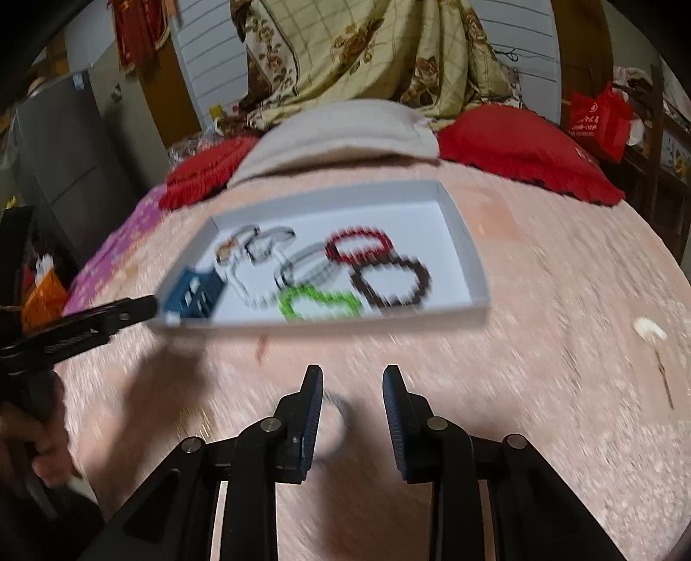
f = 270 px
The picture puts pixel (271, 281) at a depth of 266 mm.
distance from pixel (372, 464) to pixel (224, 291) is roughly 231 mm
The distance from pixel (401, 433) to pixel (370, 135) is 450 mm.
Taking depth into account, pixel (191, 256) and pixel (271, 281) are 154 mm apart.
